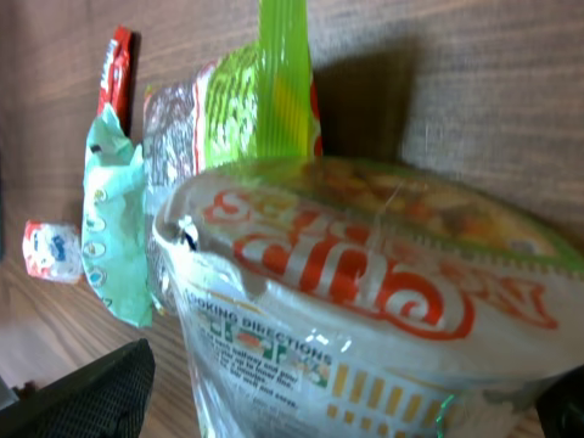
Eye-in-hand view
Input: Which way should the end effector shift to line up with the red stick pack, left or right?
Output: Looks like left.
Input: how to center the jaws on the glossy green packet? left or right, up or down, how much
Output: Move the gripper 1.5 inches to the left and 1.8 inches up.
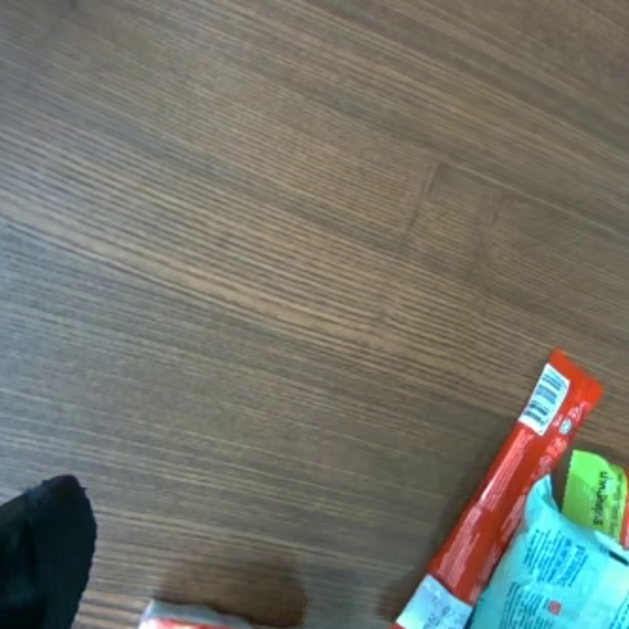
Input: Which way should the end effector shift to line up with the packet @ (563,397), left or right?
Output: Looks like right.
